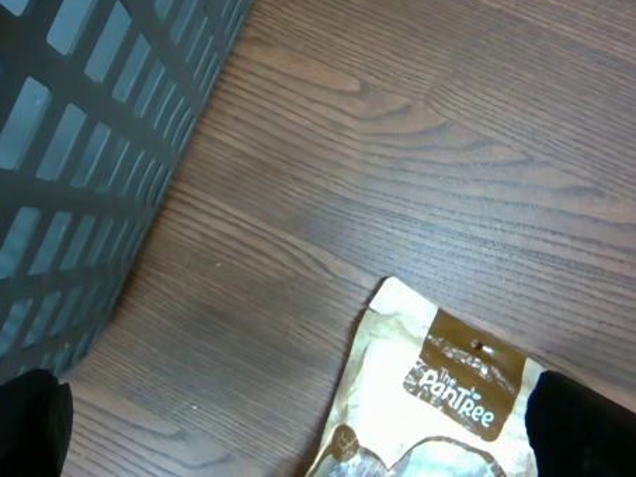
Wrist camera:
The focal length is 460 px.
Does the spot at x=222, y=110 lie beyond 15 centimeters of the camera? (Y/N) Y
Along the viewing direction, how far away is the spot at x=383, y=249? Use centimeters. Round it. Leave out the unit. 33
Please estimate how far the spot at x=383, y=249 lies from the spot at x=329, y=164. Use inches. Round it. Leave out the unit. 3
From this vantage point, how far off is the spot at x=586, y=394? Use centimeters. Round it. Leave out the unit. 8
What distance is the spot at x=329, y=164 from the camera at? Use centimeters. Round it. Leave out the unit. 33
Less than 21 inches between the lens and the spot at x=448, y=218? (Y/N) Y
